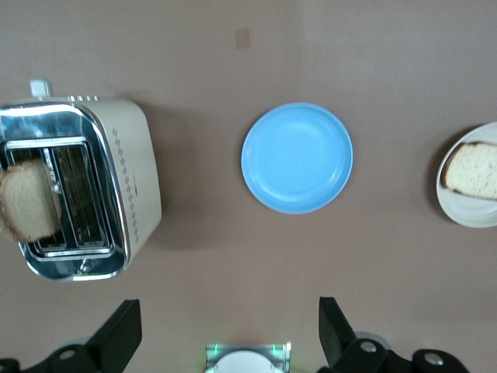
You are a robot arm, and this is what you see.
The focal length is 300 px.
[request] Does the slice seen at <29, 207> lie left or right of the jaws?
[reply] Pretty sure it's left.
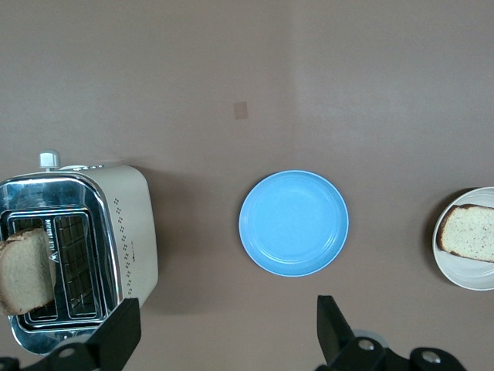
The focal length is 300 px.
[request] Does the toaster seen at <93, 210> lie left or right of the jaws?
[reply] Pretty sure it's left.
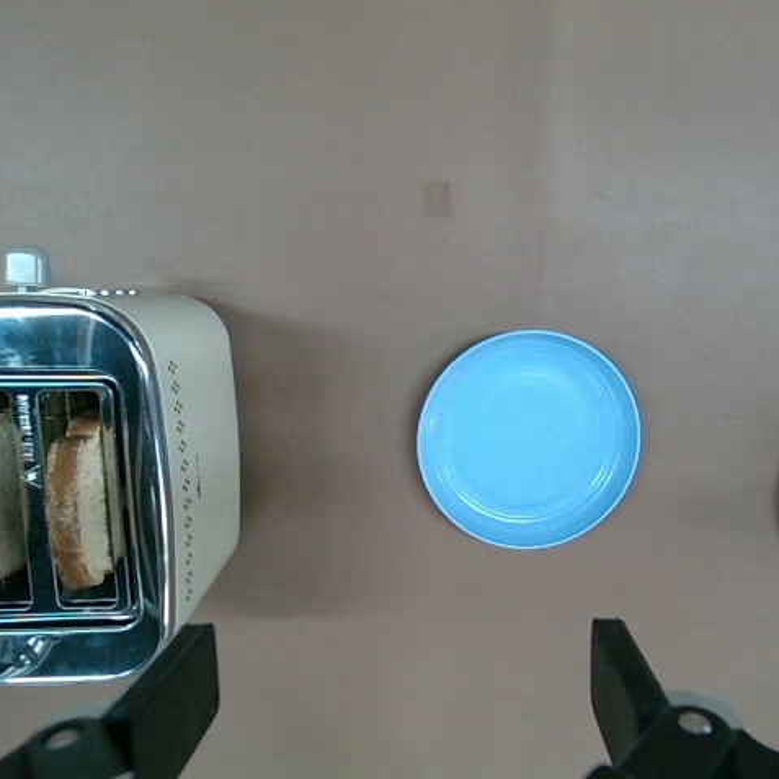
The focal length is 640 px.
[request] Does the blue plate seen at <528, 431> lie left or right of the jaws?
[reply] Pretty sure it's right.
